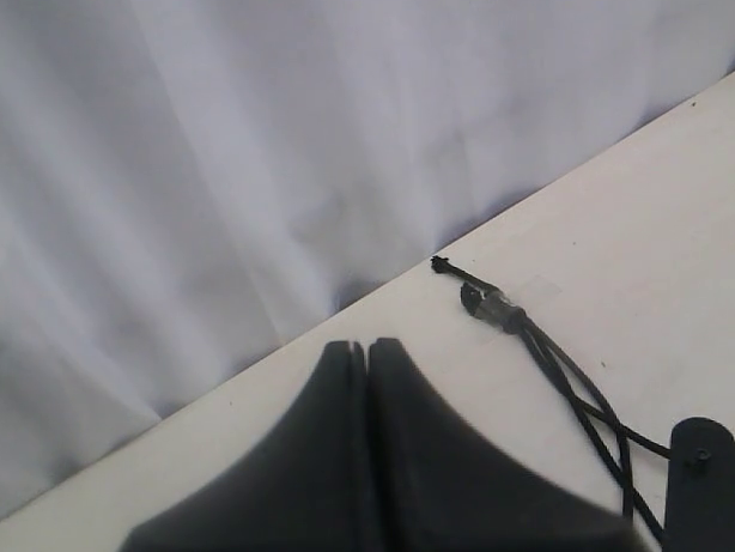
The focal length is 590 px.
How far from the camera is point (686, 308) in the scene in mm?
504

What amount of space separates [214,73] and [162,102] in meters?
0.04

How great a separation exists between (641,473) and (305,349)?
12.03 inches

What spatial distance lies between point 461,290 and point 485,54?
0.732ft

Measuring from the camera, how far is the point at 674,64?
68.1 centimetres

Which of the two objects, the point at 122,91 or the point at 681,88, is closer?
the point at 122,91

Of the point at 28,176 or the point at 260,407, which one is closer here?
the point at 28,176

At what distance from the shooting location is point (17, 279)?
0.42m

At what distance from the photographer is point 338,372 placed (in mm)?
99

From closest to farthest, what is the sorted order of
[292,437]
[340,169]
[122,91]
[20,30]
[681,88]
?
[292,437] → [20,30] → [122,91] → [340,169] → [681,88]

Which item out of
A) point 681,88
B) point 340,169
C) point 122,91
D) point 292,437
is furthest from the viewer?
point 681,88

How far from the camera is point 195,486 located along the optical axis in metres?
0.50

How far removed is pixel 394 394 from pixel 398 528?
0.103 ft

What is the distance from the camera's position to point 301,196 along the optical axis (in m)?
0.52

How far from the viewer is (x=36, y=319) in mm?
441

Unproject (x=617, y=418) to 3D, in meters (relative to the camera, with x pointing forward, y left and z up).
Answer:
(0.445, -0.184, -0.105)

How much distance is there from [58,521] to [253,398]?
0.612 ft

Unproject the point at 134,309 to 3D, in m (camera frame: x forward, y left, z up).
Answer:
(0.494, 0.194, -0.028)

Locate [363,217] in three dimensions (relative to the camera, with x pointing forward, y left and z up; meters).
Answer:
(0.571, 0.004, 0.057)

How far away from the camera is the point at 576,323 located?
52.0 cm

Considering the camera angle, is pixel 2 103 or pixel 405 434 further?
pixel 2 103

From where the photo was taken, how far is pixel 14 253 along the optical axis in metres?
0.42

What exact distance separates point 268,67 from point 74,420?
33.5 cm
